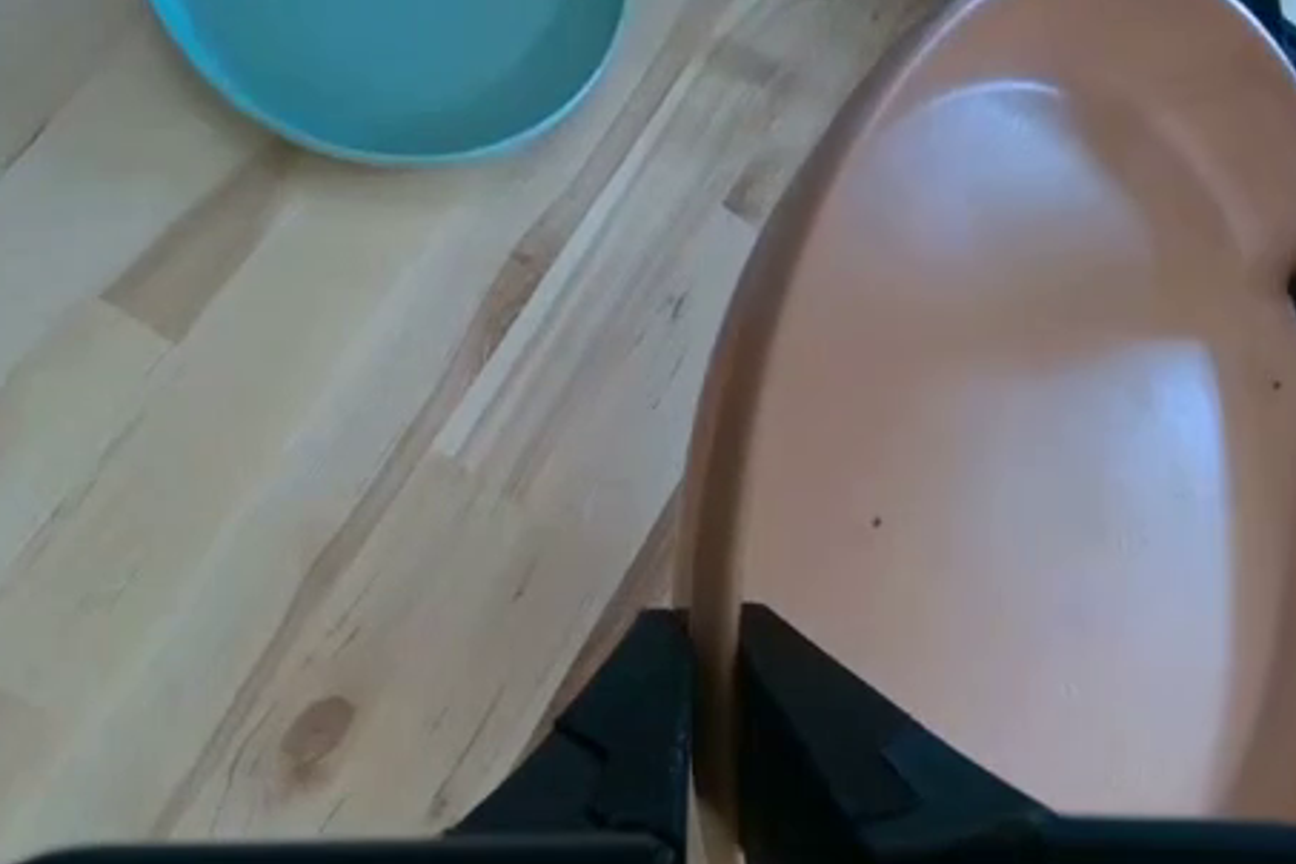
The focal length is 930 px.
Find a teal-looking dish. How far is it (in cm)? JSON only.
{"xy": [393, 58], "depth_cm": 36.2}
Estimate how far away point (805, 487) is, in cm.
11.8
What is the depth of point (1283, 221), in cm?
17.0
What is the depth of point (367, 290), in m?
0.349
